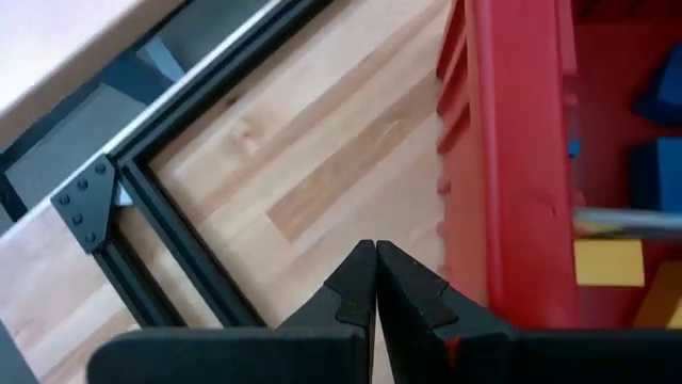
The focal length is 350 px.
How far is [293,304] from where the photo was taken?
10.69 inches

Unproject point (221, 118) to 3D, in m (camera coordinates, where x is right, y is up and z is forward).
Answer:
(-0.102, 0.063, 0.286)

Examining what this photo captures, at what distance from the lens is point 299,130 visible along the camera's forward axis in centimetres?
27.9

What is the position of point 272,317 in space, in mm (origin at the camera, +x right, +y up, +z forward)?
(-57, -97, 272)

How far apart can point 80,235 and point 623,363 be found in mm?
340

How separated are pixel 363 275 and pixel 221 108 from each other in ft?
0.82

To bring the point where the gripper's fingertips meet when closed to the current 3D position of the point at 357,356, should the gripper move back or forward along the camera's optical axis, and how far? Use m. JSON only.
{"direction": "back", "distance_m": 0.073}

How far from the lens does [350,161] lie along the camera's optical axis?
0.27 m

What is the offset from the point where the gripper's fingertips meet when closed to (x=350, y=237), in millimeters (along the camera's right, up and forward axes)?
(-5, -14, 161)

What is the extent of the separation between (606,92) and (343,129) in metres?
0.19

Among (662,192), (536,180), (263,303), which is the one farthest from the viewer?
(263,303)

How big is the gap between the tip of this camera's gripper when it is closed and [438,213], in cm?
16.8

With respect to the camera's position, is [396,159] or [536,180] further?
[396,159]

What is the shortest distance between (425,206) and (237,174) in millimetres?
153

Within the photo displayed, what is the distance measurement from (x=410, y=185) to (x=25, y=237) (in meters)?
0.32

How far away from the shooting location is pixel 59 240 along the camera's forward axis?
28.4cm

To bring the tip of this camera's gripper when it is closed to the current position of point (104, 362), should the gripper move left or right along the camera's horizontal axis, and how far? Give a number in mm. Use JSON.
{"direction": "left", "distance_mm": 35}

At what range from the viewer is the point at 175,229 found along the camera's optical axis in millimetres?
275

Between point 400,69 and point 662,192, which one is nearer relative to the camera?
point 662,192

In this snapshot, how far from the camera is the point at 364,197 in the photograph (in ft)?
0.89

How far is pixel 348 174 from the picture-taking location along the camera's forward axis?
27.3 centimetres

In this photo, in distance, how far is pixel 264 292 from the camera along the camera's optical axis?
0.899ft

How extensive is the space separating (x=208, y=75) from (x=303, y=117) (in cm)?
8.6

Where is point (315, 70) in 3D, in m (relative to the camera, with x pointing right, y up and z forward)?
(-0.023, 0.101, 0.281)

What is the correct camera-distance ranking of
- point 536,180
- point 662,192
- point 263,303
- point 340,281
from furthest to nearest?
point 263,303 → point 662,192 → point 536,180 → point 340,281

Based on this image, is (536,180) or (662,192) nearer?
(536,180)

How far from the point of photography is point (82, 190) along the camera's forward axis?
27.7 cm
